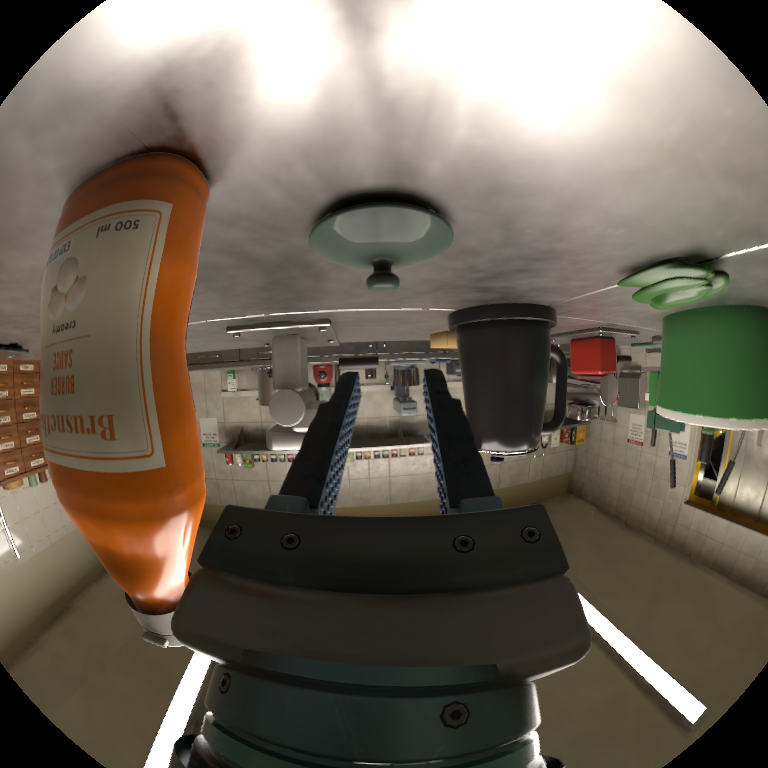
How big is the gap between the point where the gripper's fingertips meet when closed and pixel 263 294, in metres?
0.19

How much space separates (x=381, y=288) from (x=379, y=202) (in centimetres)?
5.0

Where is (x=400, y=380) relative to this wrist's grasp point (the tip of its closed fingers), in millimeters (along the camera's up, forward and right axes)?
(25, 1955, 118)

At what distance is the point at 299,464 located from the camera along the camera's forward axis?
0.303 feet

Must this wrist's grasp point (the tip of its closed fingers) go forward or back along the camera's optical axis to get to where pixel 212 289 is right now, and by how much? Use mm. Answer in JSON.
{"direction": "forward", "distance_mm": 62}

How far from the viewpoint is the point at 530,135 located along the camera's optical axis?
0.218 feet

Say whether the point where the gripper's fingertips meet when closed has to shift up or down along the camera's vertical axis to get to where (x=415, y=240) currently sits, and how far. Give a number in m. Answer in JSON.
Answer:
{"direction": "up", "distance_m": 0.074}

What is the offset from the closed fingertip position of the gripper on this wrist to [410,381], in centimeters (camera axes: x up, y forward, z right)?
(1.8, 194.6, 19.2)

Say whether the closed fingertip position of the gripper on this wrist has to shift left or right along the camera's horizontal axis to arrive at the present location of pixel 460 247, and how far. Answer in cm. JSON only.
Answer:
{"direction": "right", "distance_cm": 5.0}

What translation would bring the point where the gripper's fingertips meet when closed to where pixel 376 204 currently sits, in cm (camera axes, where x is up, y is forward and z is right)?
(8.2, -5.5, -0.8)

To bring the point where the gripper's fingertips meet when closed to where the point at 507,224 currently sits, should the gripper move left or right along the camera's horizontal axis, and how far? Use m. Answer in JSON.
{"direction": "right", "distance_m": 0.069}

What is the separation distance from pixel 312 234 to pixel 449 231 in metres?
0.07

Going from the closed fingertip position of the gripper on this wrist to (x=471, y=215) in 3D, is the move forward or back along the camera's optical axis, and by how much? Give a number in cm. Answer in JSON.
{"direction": "back", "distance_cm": 3.2}

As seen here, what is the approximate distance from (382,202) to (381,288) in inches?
1.97

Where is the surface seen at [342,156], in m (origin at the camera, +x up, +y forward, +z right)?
(0.089, 0.087, -0.016)

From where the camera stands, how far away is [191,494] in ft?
0.26

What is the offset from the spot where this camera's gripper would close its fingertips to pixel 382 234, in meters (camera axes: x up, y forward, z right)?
(0.074, -0.039, -0.005)

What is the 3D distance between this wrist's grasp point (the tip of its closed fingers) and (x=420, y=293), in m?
0.18

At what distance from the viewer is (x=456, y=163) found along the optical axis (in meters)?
0.09

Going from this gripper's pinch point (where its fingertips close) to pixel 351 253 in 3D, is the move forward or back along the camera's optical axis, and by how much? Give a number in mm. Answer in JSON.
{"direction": "back", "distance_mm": 22}
